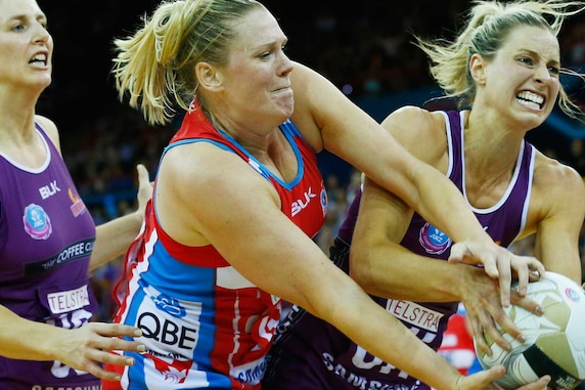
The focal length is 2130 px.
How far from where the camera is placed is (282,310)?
23.8 ft

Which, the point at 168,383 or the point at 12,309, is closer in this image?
the point at 168,383

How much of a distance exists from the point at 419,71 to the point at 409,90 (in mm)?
1203

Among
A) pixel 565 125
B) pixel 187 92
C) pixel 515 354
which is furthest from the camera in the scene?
pixel 565 125

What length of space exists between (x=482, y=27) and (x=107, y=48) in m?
38.7

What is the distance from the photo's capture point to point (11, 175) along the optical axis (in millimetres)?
7411

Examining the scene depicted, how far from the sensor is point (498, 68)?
6.86 m

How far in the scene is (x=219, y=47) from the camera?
19.5ft

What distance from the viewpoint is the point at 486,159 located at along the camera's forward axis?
6.91 meters

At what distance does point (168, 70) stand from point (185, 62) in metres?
0.18

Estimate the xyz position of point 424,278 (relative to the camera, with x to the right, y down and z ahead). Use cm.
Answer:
(36, 23, 583)

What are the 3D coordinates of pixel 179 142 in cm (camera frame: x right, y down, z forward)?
(-31, -14, 584)

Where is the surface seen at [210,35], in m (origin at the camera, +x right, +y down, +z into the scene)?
(-0.23, -0.45, 5.96)

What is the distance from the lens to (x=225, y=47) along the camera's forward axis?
5.91 metres

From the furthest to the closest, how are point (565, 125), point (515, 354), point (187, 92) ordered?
point (565, 125), point (187, 92), point (515, 354)

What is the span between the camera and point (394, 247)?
6.18 metres

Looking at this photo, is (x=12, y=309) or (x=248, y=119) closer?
(x=248, y=119)

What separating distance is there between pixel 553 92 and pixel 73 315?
196 centimetres

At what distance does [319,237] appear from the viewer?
27311 mm

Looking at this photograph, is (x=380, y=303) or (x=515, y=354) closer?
(x=515, y=354)

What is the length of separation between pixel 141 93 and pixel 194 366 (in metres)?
1.09

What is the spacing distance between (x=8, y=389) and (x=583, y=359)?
2514 millimetres

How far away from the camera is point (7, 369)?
7270 mm
